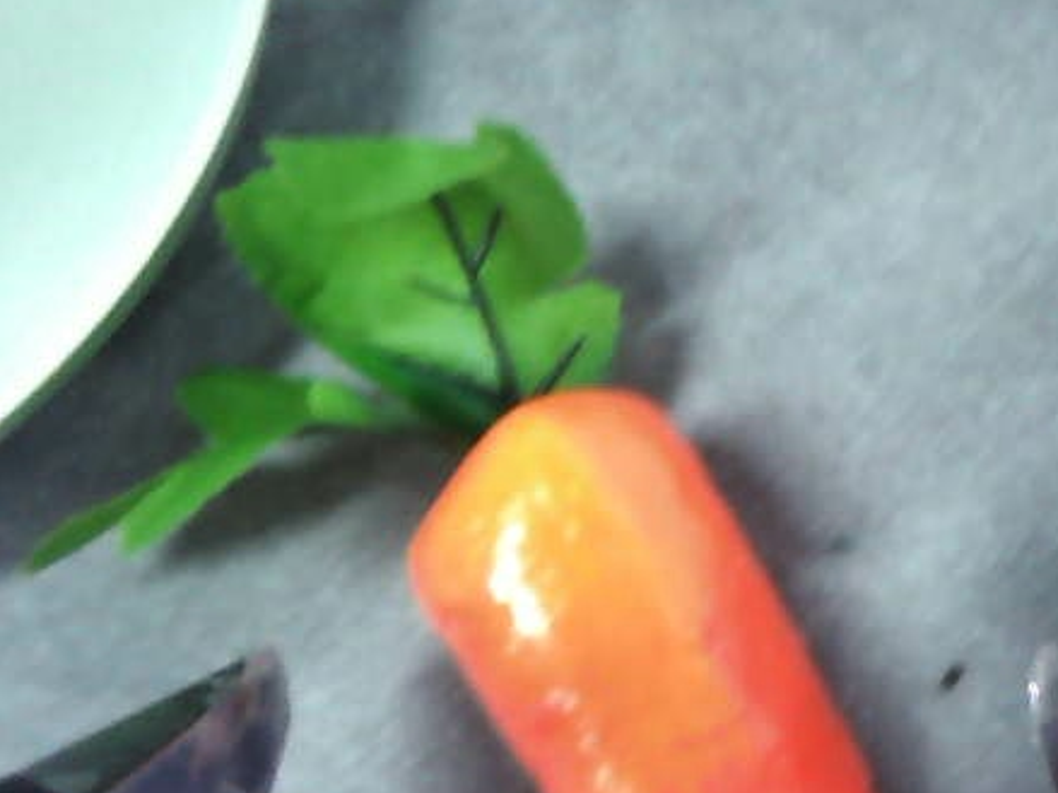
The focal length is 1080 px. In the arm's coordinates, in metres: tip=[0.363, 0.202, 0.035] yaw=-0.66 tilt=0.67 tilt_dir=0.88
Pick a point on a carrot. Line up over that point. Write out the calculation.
Carrot: at (678, 717)
Spot straight below the gripper: (669, 678)
Gap right in the picture ≈ 0.000 m
Gap up in the picture ≈ -0.005 m
Picture right, in the arm's axes = (cos(yaw), sin(yaw)) = (cos(-0.66), sin(-0.66)) = (0.790, -0.613)
Picture up, in the arm's axes = (-sin(yaw), cos(yaw)) = (0.613, 0.790)
Move = gap right × picture right + gap up × picture up = 0.000 × (0.790, -0.613) + (-0.005) × (0.613, 0.790) = (-0.003, -0.004) m
New position = tip + move = (0.363, 0.202) + (-0.003, -0.004) = (0.360, 0.198) m
Length of the move = √((-0.003)² + (-0.004)²) = 0.005 m
Lined up before the move (within 0.02 m)? 0.005 < 0.02, so yes
